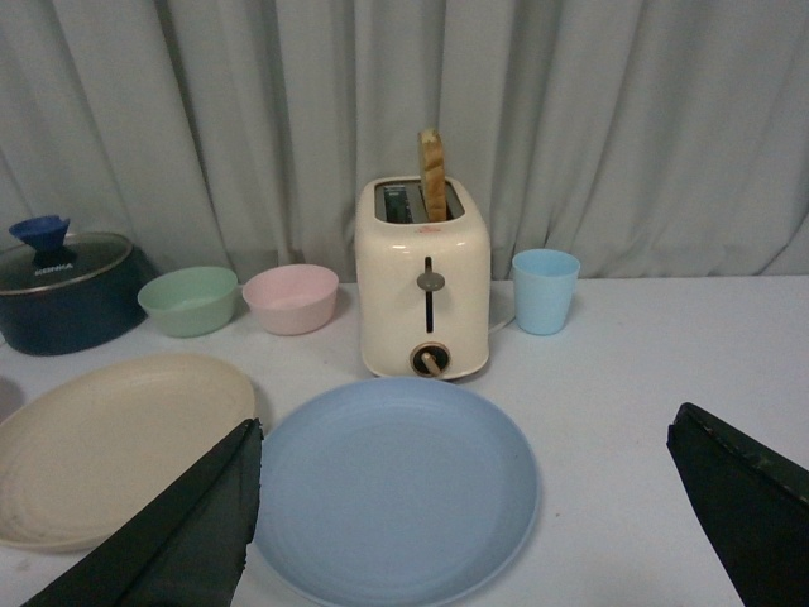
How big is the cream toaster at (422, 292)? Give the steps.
Real size ≈ 19.1 cm
Endpoints: (422, 196), (422, 376)
Apparent size = 376 - 196 = 180 px
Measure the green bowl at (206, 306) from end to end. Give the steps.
Real size ≈ 11.4 cm
Endpoints: (138, 302), (235, 302)
Apparent size = 235 - 138 = 97 px
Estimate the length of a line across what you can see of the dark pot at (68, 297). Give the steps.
Real size ≈ 13.9 cm
Endpoints: (63, 241), (86, 348)
Apparent size = sqrt((86 - 63)^2 + (348 - 241)^2) = 109 px
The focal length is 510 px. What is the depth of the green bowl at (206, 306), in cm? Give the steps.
Depth = focal length * real size / apparent size = 510 * 11.4 / 97 = 59.9 cm
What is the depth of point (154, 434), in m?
0.47
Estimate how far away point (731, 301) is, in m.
0.66
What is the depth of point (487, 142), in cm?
57.8
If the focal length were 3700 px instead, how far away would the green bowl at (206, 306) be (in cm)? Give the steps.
Depth = focal length * real size / apparent size = 3700 * 11.4 / 97 = 434.8 cm
